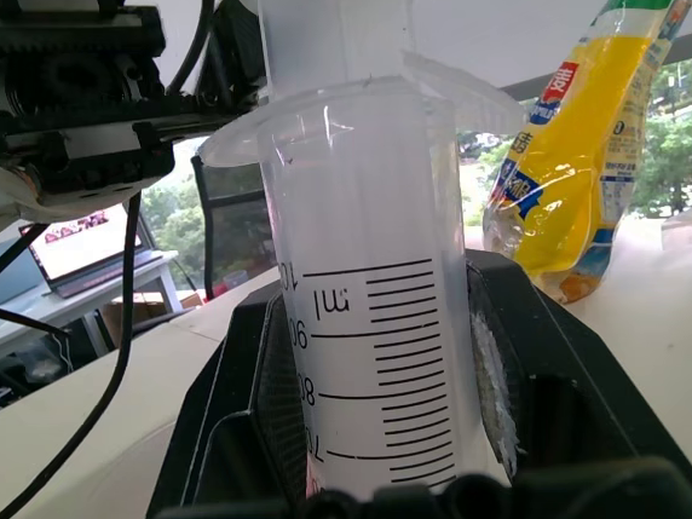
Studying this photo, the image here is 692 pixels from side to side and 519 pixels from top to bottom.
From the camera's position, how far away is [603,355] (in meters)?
0.065

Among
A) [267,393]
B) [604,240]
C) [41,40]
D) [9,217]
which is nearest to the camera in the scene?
[267,393]

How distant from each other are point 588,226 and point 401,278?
1.162 ft

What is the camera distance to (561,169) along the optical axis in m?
0.362

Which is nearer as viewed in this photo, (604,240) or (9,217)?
(9,217)

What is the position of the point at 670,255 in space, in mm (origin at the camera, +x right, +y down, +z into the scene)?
(328, -3, 492)

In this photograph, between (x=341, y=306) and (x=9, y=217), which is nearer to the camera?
(x=341, y=306)

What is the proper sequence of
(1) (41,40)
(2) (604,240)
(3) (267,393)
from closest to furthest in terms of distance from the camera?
1. (3) (267,393)
2. (1) (41,40)
3. (2) (604,240)

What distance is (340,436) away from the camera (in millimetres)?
80

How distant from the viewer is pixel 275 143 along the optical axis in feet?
0.259

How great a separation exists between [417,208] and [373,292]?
15 mm

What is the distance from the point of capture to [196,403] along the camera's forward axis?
66mm

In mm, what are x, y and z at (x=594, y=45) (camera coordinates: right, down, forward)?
(174, -150, 343)

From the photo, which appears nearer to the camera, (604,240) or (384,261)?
(384,261)

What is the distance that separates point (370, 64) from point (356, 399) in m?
0.055

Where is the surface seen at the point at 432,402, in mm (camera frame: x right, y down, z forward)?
(14, 24, 80)

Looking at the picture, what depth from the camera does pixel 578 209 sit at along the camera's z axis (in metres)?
0.368

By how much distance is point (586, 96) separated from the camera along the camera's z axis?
13.63 inches

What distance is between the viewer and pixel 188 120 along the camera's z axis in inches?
5.52

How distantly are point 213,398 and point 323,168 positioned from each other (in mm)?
38

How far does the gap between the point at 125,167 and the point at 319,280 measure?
7.9 centimetres

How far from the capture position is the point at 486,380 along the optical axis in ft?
0.268

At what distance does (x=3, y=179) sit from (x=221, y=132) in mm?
96
